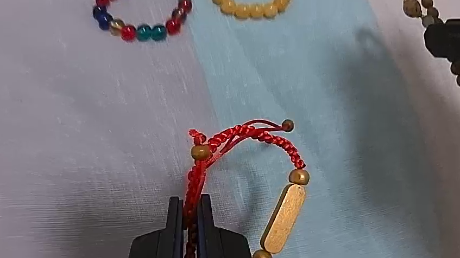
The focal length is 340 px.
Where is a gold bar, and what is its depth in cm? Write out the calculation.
Pixel: (285, 214)
Edge pixels: (268, 251), (299, 184)
Apparent span = sqrt((299 - 268)^2 + (251 - 184)^2) = 74 px
Actual span ≈ 2.9 cm
Depth = focal length * actual span / apparent span = 340 * 2.9 / 74 = 13.3 cm
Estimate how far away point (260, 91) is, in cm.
20.0
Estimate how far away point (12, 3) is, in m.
0.211
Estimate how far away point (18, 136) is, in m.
0.183
